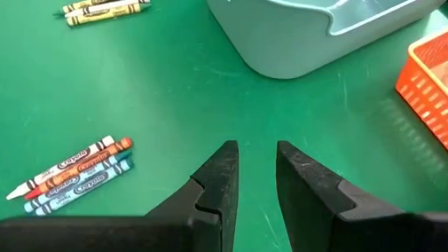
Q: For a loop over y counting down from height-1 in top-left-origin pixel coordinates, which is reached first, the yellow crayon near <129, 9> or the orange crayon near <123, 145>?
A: the orange crayon
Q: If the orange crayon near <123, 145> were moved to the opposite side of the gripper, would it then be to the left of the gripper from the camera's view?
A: no
